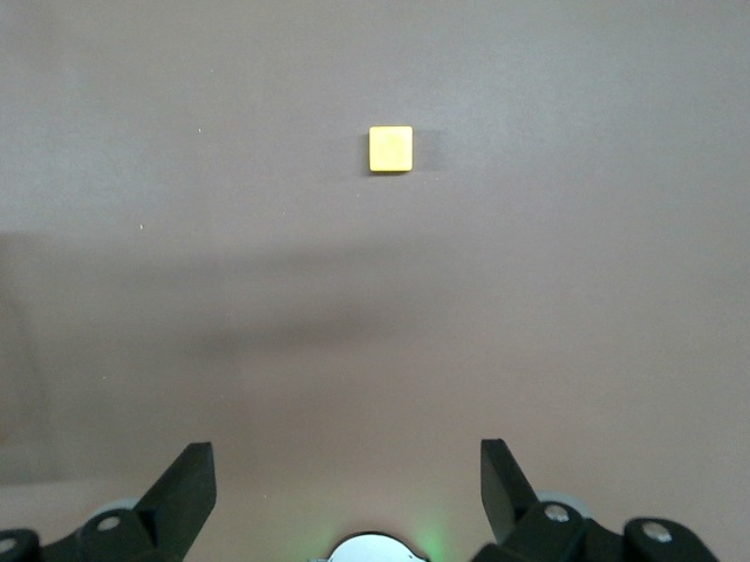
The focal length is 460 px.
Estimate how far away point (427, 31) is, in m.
0.542
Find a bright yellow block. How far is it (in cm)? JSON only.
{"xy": [391, 152], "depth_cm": 53.7}
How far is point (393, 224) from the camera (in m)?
0.597
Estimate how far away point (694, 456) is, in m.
0.655
